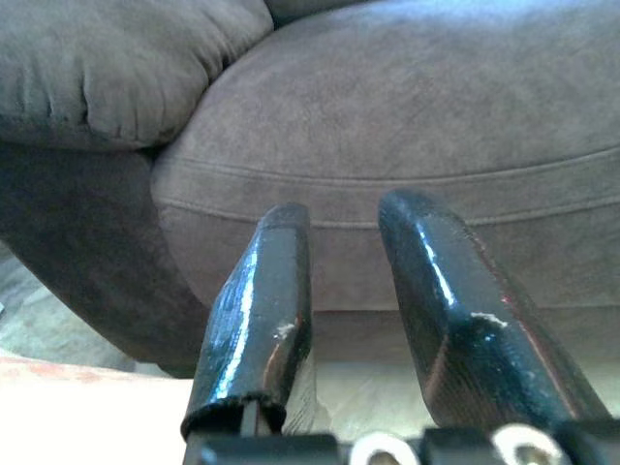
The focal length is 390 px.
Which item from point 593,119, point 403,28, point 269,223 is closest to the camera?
point 269,223

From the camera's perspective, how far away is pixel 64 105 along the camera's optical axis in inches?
11.19

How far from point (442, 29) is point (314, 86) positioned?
0.464 feet

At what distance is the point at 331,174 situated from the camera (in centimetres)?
32.1

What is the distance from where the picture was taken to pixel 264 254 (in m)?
0.069

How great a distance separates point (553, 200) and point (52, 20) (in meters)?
0.403

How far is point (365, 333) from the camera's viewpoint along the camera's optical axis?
17.48 inches

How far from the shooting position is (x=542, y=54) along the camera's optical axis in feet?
1.061

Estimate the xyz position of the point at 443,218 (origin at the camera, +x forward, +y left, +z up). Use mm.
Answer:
(74, -26, 1)

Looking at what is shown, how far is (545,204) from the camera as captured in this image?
307 mm

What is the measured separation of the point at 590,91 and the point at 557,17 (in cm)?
10.3

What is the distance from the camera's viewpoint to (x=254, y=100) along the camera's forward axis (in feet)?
1.190

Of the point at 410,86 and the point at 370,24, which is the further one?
the point at 370,24

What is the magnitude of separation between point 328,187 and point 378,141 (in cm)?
5.5

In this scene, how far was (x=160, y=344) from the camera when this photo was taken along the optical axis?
53.0 cm

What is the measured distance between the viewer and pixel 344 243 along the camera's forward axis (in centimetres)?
33.9

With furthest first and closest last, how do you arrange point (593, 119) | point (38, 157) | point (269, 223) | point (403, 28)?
1. point (403, 28)
2. point (38, 157)
3. point (593, 119)
4. point (269, 223)

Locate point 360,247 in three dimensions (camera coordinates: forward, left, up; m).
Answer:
(0.339, -0.046, -0.022)

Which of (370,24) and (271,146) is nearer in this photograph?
(271,146)

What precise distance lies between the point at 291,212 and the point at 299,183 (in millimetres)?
243

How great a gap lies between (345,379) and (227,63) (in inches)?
18.97

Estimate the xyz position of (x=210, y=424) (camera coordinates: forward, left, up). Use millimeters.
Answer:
(62, 16, -33)

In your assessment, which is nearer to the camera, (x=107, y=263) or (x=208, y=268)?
(x=208, y=268)
